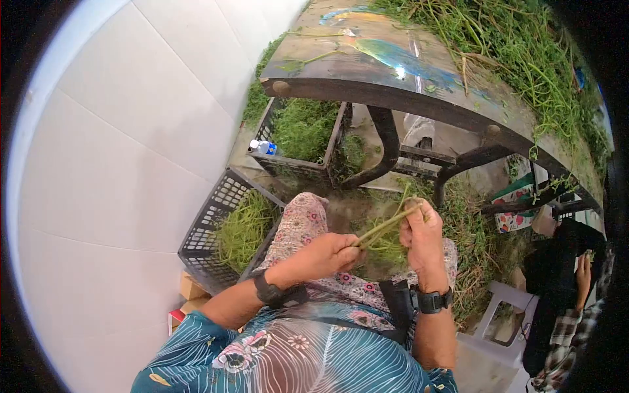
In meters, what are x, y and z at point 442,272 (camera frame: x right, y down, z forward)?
(0.183, 0.099, 0.232)

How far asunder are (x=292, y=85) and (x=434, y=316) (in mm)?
410

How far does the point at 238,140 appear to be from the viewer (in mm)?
1129

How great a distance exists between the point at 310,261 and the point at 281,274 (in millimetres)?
45

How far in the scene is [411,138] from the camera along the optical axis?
581mm

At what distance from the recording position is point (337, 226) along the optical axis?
963 mm

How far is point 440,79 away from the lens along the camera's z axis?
20.8 cm

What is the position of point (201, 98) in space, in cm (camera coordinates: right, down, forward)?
(-56.7, -52.6, 80.4)

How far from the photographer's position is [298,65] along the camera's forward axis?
24.7 cm

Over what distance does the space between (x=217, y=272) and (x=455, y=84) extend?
104.6cm

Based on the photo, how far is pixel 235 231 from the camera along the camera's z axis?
2.618ft

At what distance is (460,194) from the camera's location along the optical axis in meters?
0.823

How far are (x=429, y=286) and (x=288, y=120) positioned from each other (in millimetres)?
834

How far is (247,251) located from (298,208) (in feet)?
1.500

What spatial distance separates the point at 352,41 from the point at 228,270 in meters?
1.028

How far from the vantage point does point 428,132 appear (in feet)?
1.702

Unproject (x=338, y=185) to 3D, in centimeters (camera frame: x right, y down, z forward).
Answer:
(11.9, -8.3, 96.4)

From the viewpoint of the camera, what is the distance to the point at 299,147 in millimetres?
809
